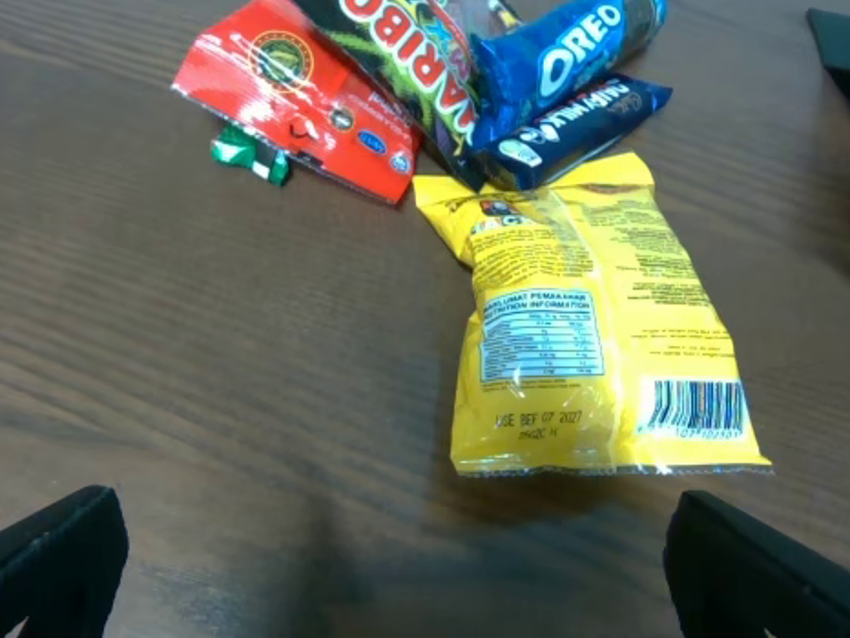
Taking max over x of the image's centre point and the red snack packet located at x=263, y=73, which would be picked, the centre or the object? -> the centre
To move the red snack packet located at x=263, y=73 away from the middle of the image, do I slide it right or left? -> left
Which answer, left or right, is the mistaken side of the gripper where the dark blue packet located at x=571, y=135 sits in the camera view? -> left
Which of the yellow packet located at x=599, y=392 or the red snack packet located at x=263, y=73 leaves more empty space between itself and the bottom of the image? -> the red snack packet
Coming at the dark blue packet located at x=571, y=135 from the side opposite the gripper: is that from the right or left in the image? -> right
